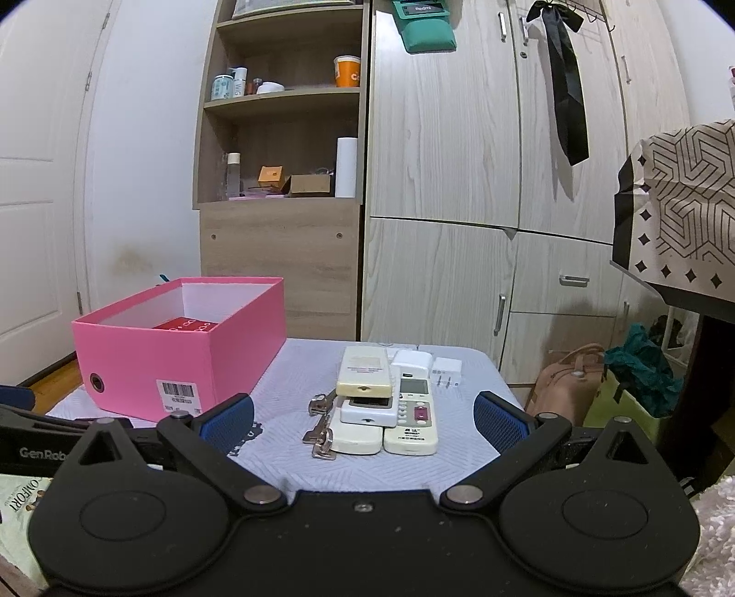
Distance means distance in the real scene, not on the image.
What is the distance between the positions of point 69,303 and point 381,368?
62.59 inches

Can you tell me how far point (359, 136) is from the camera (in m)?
0.81

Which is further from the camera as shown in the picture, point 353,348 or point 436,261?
point 436,261

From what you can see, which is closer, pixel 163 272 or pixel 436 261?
pixel 436 261

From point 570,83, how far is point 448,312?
692 millimetres

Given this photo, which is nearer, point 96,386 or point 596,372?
point 96,386

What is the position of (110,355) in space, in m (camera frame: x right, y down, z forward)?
(-0.274, 0.040, 0.298)

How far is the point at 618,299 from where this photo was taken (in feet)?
2.69

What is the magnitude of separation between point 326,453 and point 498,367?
0.72m

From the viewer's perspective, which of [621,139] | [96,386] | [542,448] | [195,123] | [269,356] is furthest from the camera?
[195,123]

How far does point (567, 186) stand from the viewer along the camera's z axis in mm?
750

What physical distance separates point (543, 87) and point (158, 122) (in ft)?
4.77

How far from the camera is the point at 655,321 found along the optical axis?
83.2cm

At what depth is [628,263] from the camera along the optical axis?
1.480 feet

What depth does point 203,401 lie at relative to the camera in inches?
12.10

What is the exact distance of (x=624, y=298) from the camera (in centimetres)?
81.9

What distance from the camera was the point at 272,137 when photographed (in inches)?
41.14

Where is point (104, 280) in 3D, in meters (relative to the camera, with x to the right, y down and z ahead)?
(-1.251, -0.184, 1.312)

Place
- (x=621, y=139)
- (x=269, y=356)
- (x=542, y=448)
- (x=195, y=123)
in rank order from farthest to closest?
(x=195, y=123) > (x=621, y=139) > (x=269, y=356) > (x=542, y=448)

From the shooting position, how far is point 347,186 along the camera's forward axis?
2.940 ft

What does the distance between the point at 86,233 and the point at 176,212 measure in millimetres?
560

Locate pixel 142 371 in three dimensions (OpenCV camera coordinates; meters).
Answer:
(-0.227, 0.055, 0.300)

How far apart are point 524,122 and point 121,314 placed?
965mm
